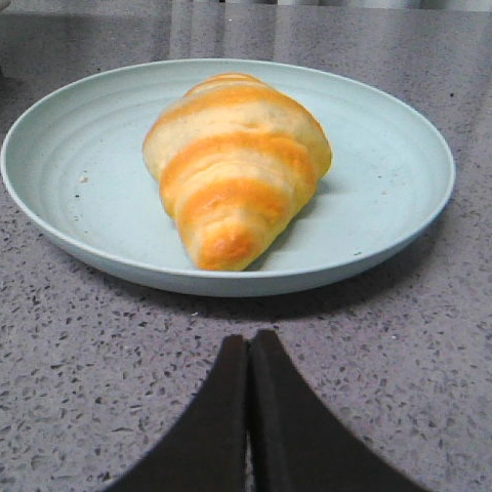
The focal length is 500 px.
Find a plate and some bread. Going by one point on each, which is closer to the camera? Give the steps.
Plate: pixel (76, 174), depth ≈ 24.8 cm
Bread: pixel (238, 156), depth ≈ 20.5 cm
Depths: 20.5 < 24.8
Closer to the camera: bread
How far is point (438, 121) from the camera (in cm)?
32.8
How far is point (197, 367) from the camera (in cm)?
16.6
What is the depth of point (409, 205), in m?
0.234
